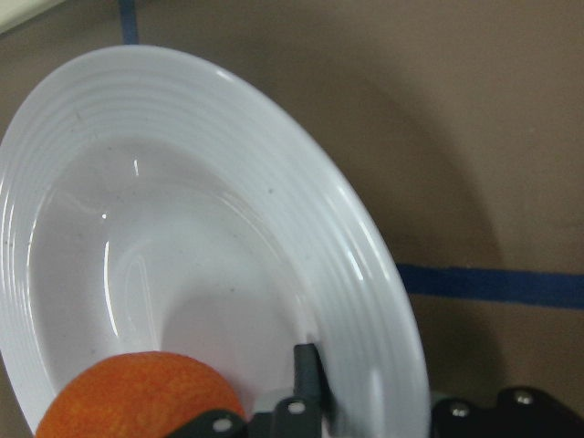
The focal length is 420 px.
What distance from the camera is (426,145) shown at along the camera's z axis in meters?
0.126

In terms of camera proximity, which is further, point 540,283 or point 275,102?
point 275,102

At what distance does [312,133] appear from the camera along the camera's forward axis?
144mm

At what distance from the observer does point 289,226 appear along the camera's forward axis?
0.117m

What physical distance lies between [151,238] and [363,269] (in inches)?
4.50

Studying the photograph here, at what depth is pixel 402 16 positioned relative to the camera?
12.3 cm

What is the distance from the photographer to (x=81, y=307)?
0.677 feet

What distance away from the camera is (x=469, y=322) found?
12.8 centimetres

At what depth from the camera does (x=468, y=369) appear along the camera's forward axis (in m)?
0.131

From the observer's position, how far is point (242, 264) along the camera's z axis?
0.163m

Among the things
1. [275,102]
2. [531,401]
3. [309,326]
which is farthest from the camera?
[275,102]

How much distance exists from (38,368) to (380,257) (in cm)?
19.8

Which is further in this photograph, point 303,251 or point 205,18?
point 205,18

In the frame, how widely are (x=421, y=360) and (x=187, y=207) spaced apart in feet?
0.348

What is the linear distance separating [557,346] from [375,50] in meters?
0.100

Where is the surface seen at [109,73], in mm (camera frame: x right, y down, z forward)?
(-64, -48, 143)

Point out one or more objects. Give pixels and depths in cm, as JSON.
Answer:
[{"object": "orange", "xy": [136, 396], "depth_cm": 14.4}]

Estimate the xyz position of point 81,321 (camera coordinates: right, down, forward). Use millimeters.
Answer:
(-107, 52, 208)
